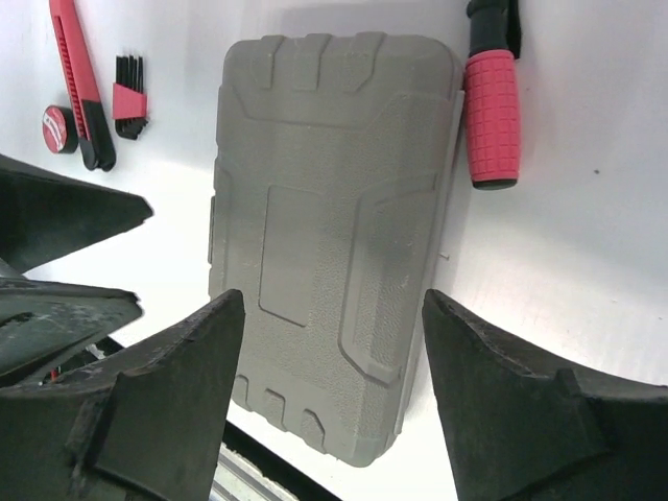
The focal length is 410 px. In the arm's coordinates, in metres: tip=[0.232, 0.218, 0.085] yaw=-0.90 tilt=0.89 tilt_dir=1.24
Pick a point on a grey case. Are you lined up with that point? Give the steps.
Grey case: at (337, 127)
Going straight down, the gripper lands at: (373, 278)
Offset right in the image ≈ -0.018 m
Offset up in the image ≈ 0.064 m
Image right, in the arm's axes = (cos(yaw), sin(yaw)) = (cos(-0.90), sin(-0.90)) = (0.622, -0.783)
Image up, in the arm's axes = (-sin(yaw), cos(yaw)) = (0.783, 0.622)
Move = offset right · image right + offset up · image up = -0.018 · (0.622, -0.783) + 0.064 · (0.783, 0.622) = (0.039, 0.054) m
New position = tip + move = (0.232, 0.218) + (0.039, 0.054) = (0.271, 0.272) m
Length of the move = √(0.039² + 0.054²) = 0.067 m
Lined up (within 0.02 m)? 0.067 ≥ 0.02, so no
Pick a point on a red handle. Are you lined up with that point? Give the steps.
Red handle: at (493, 101)
Going straight down, the gripper lands at: (373, 278)
Offset right in the image ≈ 0.039 m
Offset up in the image ≈ 0.074 m
Image right, in the arm's axes = (cos(yaw), sin(yaw)) = (cos(-0.90), sin(-0.90)) = (0.622, -0.783)
Image up, in the arm's axes = (-sin(yaw), cos(yaw)) = (0.783, 0.622)
Move = offset right · image right + offset up · image up = 0.039 · (0.622, -0.783) + 0.074 · (0.783, 0.622) = (0.082, 0.015) m
New position = tip + move = (0.232, 0.218) + (0.082, 0.015) = (0.314, 0.233) m
Length of the move = √(0.082² + 0.015²) = 0.083 m
Lined up (within 0.02 m)? 0.083 ≥ 0.02, so no
